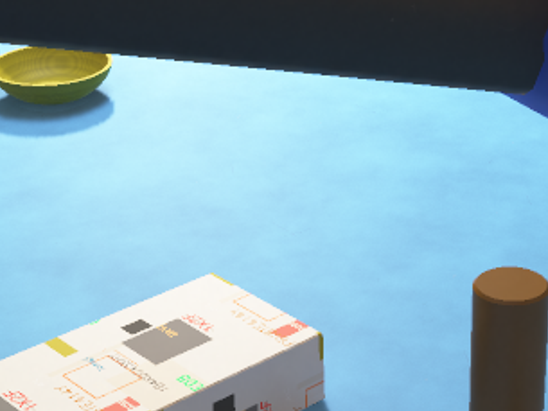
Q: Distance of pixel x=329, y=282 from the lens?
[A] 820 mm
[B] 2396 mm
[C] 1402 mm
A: A
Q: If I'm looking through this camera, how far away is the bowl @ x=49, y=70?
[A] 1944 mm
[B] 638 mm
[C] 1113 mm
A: C
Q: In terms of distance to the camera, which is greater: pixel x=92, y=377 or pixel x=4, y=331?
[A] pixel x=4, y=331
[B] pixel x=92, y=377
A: A
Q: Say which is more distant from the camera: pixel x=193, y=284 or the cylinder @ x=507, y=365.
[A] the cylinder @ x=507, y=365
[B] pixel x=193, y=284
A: B
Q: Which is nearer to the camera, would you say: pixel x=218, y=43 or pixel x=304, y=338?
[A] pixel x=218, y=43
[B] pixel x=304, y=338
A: A
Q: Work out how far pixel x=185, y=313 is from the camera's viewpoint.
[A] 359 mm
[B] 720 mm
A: B
